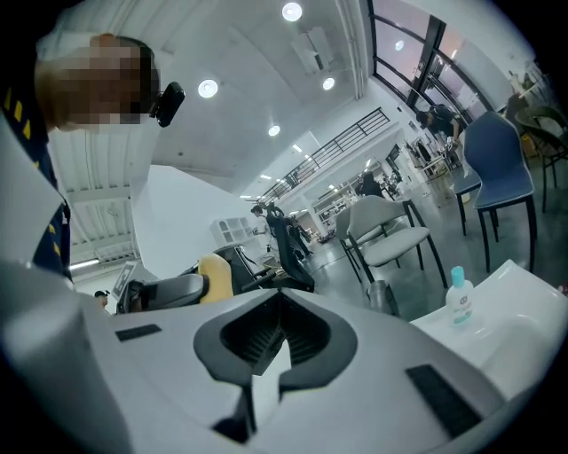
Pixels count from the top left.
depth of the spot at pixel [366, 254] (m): 0.81
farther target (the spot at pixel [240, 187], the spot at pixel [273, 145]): spot at pixel [240, 187]
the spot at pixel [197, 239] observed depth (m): 2.34
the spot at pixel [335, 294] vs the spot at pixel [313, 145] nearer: spot at pixel [335, 294]
